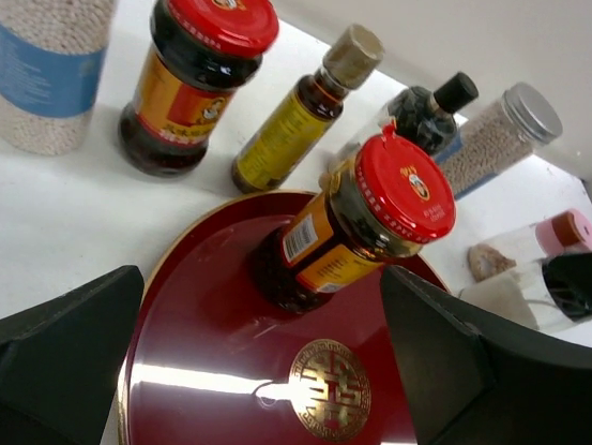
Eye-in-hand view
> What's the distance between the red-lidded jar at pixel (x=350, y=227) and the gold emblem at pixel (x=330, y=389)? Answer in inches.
About 5.4 inches
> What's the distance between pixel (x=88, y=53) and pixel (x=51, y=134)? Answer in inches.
About 2.6 inches
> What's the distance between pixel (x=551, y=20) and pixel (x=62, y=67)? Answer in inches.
About 23.1 inches
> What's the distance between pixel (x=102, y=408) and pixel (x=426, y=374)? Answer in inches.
About 3.5 inches
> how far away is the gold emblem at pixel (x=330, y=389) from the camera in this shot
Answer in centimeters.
About 29.7 centimeters
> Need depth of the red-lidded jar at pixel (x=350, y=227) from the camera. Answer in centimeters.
About 22.6 centimeters
